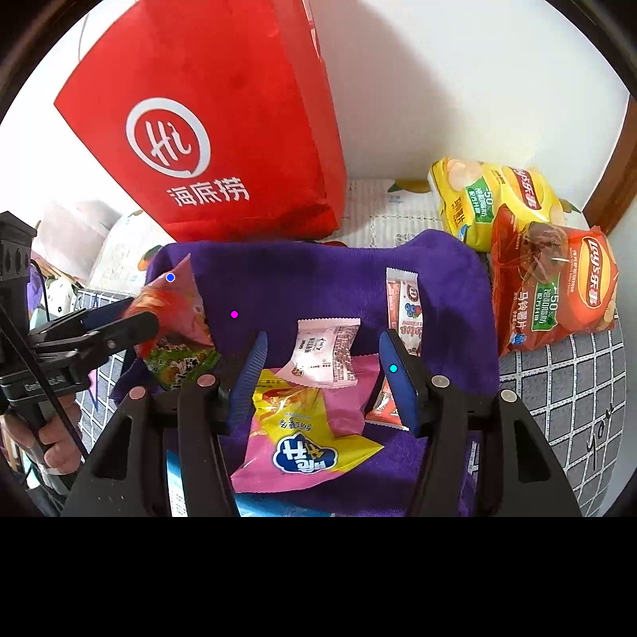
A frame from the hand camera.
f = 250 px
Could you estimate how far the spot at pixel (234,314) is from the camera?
9.0 in.
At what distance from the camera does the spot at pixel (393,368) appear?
3.6 in.
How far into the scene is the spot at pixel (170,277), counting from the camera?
7.8 in.
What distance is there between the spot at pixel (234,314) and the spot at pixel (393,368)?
7.1 in.
